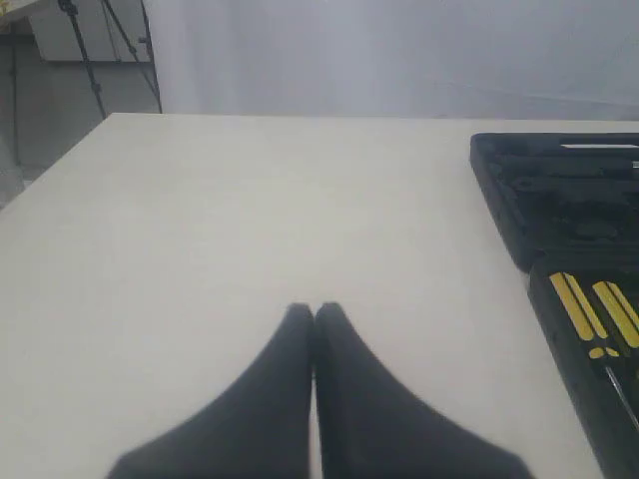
- When you look at this photo, can you tell me which of the two, point (105, 138) or point (425, 239), is positioned farther away from the camera that took it?
- Point (105, 138)
- Estimate how far from the lens the table at pixel (201, 250) is. (in centimetres)
- 43.7 cm
- Need depth of point (336, 235) from the camera. (in centimetres)
- 45.0 cm
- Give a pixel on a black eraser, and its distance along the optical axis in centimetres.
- Not in frame
